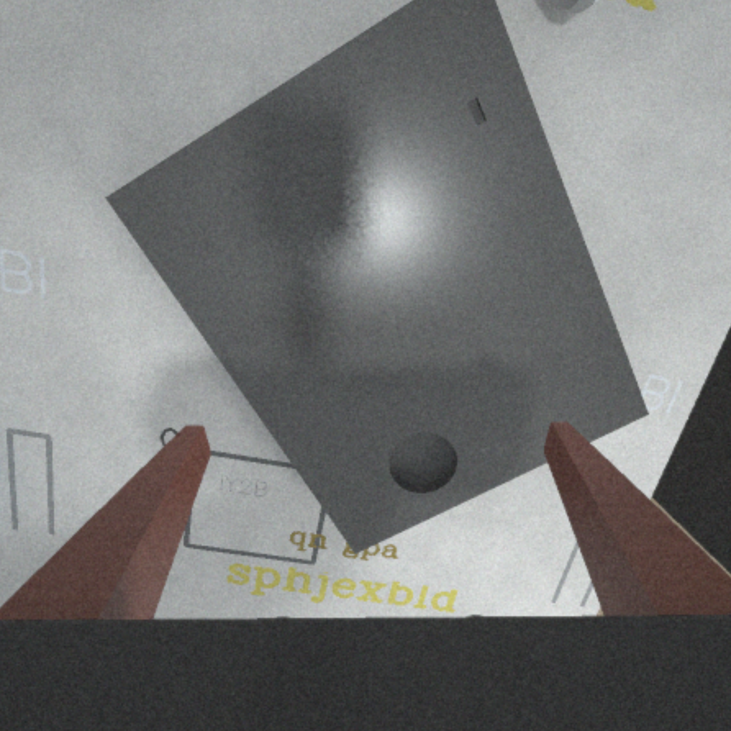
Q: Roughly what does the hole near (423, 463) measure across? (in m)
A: 0.036 metres.
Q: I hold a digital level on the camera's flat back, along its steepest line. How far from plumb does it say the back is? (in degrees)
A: 72°.
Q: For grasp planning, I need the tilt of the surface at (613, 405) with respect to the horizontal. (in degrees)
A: 0°.
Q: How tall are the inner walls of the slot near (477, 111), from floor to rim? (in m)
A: 0.003 metres.
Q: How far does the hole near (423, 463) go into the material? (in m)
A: 0.009 metres.
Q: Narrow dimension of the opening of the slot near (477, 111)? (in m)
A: 0.005 metres.
